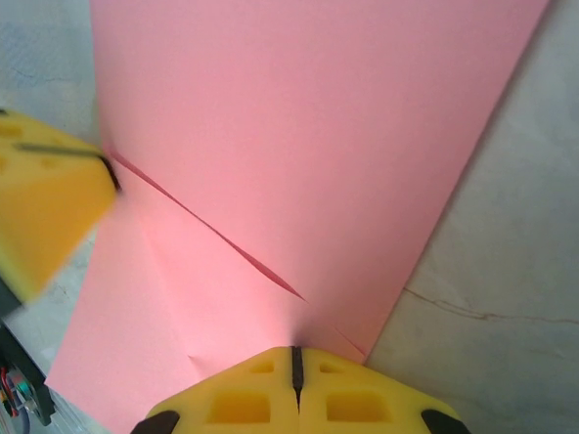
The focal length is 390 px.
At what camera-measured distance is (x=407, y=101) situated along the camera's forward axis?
5.7cm

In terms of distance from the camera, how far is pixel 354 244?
7.2 cm

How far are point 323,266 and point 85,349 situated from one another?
0.626 ft

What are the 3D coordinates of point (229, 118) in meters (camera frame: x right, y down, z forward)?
(-0.013, -0.021, 0.081)

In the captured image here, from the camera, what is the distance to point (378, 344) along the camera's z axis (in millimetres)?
77

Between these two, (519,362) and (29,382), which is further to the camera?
(29,382)

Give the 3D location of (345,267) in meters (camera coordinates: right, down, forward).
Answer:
(0.011, 0.010, 0.075)

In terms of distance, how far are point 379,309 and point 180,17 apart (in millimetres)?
72

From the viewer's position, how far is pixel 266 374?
0.07 metres

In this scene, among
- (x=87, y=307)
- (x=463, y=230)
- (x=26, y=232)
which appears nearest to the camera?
(x=463, y=230)

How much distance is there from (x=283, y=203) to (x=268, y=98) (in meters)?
0.02

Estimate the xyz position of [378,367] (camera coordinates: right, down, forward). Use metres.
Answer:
(0.018, 0.031, 0.079)

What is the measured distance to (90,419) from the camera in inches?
10.52

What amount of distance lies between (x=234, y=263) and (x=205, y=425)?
0.141 ft

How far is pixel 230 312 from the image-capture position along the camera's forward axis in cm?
10.6

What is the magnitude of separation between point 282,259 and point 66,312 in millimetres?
179

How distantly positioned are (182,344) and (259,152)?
0.277 ft

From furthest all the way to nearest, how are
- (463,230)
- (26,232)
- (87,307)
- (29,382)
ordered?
1. (29,382)
2. (87,307)
3. (26,232)
4. (463,230)

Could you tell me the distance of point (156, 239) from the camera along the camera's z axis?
0.387 ft

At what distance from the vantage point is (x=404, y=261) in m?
0.07

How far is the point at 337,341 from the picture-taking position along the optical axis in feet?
0.27

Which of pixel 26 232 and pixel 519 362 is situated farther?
pixel 26 232
